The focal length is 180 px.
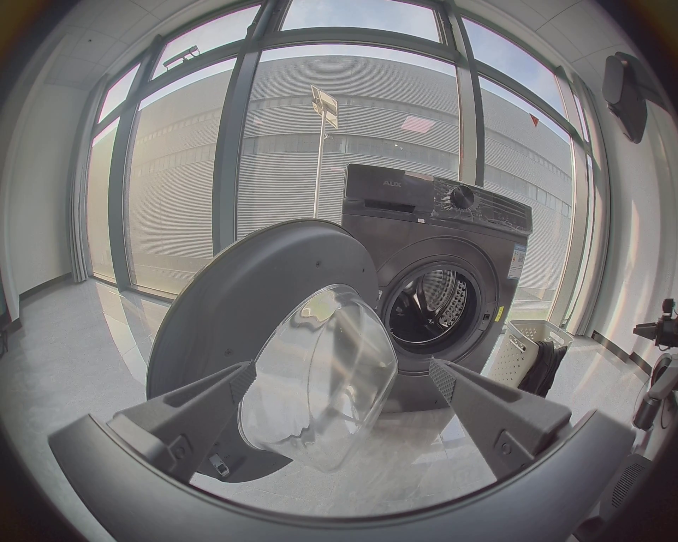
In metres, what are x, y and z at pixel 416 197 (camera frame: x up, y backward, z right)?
(0.174, -0.394, 0.186)

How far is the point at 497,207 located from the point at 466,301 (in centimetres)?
31.2

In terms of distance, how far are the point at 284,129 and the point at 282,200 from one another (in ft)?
1.532

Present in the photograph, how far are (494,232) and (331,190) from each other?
33.77 inches

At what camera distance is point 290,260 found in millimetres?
178

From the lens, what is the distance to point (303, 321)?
0.689 ft

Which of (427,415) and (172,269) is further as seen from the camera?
(172,269)

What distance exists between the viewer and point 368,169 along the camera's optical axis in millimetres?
392

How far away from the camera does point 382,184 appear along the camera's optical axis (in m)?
0.394

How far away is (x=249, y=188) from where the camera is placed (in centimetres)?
104.7

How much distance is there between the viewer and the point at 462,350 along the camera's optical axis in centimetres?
52.1

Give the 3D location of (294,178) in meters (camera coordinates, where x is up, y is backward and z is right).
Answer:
(0.565, -1.026, -0.262)

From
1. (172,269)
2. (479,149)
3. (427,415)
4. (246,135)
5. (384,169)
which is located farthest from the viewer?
(172,269)

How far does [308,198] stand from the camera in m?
1.056

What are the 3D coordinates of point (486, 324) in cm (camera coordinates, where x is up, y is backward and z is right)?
(-17.6, -49.1, 49.0)

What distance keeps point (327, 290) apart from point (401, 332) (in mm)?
612

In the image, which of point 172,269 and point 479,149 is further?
point 172,269

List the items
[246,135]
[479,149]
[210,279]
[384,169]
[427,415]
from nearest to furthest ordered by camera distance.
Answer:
[210,279] < [384,169] < [427,415] < [479,149] < [246,135]

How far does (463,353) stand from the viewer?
524 mm

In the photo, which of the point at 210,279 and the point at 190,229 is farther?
the point at 190,229

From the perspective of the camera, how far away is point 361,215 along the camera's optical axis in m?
0.419

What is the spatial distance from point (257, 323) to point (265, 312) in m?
0.012

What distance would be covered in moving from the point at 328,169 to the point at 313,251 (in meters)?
0.980
